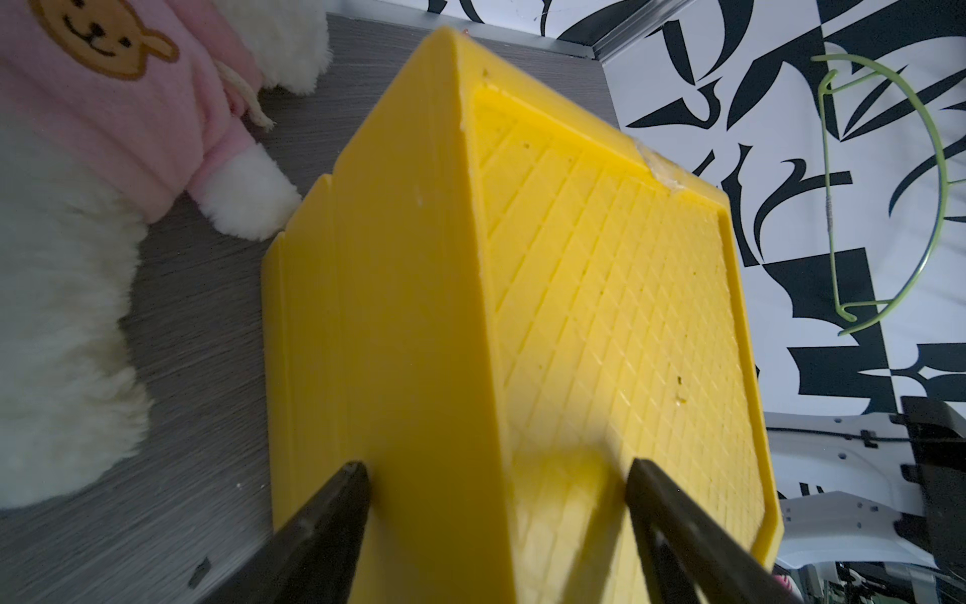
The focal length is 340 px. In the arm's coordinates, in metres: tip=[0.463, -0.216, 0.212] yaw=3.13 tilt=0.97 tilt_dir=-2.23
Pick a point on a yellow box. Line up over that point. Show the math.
Yellow box: pixel (507, 328)
Spot straight below the gripper: (492, 481)
Gap right in the image: about -0.015 m (measured parallel to the ground, though from here the point appears right of the landing spot)
Gap up in the image: about 0.036 m
Image right, in the arm's axes = (cos(yaw), sin(yaw)) = (cos(3.13), sin(3.13)) = (-1.000, 0.012)
Image up, in the arm's axes = (-sin(yaw), cos(yaw)) = (-0.012, -1.000)
Move = gap right * image right + gap up * image up = -0.015 * (-1.000, 0.012) + 0.036 * (-0.012, -1.000) = (0.015, -0.036) m
New position = tip + move = (0.463, -0.216) + (0.015, -0.036) = (0.478, -0.252) m
Length of the move = sqrt(0.015^2 + (-0.036)^2) = 0.039 m
Lined up to begin with (within 0.02 m)? 0.039 >= 0.02, so no
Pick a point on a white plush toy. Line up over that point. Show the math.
White plush toy: pixel (132, 80)
Spot straight below the gripper: (492, 481)
Gap right in the image: about -0.104 m
Gap up in the image: about 0.136 m
Image right, in the arm's axes = (cos(yaw), sin(yaw)) = (cos(3.13), sin(3.13)) = (-1.000, 0.012)
Image up, in the arm's axes = (-sin(yaw), cos(yaw)) = (-0.012, -1.000)
Move = gap right * image right + gap up * image up = -0.104 * (-1.000, 0.012) + 0.136 * (-0.012, -1.000) = (0.102, -0.137) m
New position = tip + move = (0.463, -0.216) + (0.102, -0.137) = (0.565, -0.353) m
Length of the move = sqrt(0.102^2 + (-0.137)^2) = 0.171 m
Lined up to begin with (within 0.02 m)? 0.171 >= 0.02, so no
